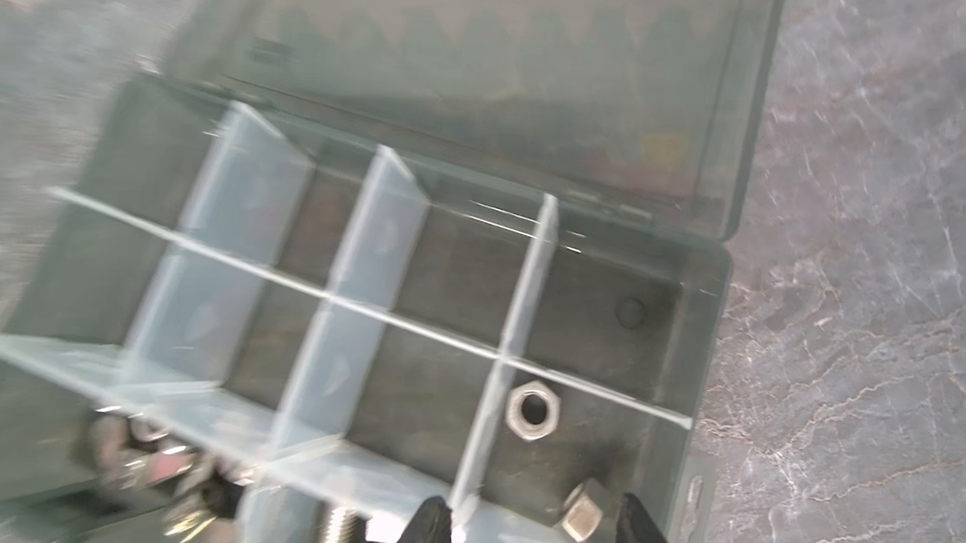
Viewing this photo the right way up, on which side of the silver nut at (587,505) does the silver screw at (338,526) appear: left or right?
Left.

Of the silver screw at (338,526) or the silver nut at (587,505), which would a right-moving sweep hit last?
The silver nut.

